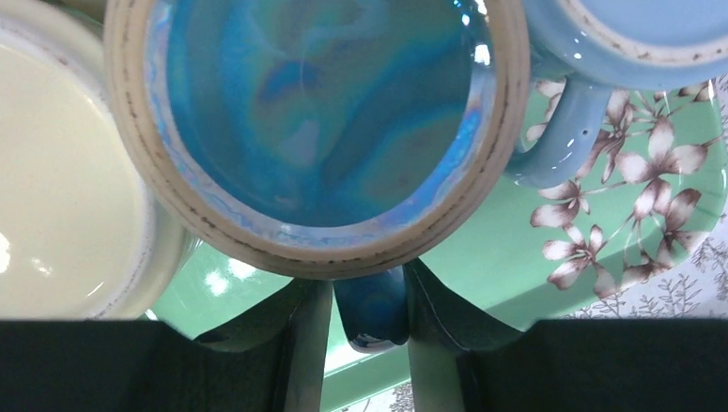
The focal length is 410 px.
### Quick one: depth of pixel x=151, y=289? Roughly is fine. Reply in plain English.
Pixel x=151, y=289 is at a depth of 12 cm.

### Please compute the straight-line distance between pixel x=145, y=104 and pixel x=726, y=168. Roughly is fine. Reply in plain English.
Measured in 3D, the distance from pixel x=145, y=104 to pixel x=726, y=168 is 24 cm.

### Pixel x=43, y=198 from pixel x=497, y=114, distance? Roughly is fine. Reply in plain English.
The segment joining pixel x=43, y=198 and pixel x=497, y=114 has a length of 12 cm.

### Compute the norm of the vector from pixel x=329, y=191 to pixel x=151, y=289. Roughly is fine. Reply in plain English.
As the crow flies, pixel x=329, y=191 to pixel x=151, y=289 is 6 cm.

### Camera-to-pixel x=394, y=197 range? Roughly is fine. Reply in plain English.
From the viewpoint of this photo, pixel x=394, y=197 is 9 cm away.

### How far does the camera sit from pixel x=329, y=191? Roughly is fine. Reply in plain English.
Pixel x=329, y=191 is at a depth of 9 cm.

### Camera distance of pixel x=726, y=168? Roughly is fine. Reply in plain English.
The camera depth at pixel x=726, y=168 is 19 cm.

### Can you see whether pixel x=43, y=198 or pixel x=497, y=114 is farther from the camera? Reply in plain English.
Of pixel x=43, y=198 and pixel x=497, y=114, the one with the larger depth is pixel x=43, y=198.

